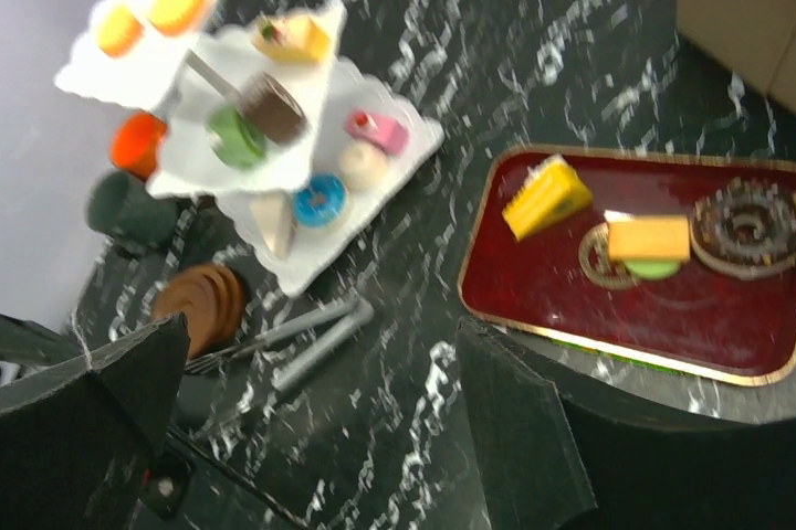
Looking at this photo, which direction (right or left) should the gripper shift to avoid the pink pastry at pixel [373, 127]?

left

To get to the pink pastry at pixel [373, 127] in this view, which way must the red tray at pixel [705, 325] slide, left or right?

left

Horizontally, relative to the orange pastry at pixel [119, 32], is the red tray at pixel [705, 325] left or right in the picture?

right

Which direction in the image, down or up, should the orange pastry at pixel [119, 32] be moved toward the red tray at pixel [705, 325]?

down

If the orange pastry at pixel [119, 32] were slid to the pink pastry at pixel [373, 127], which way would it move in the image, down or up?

down

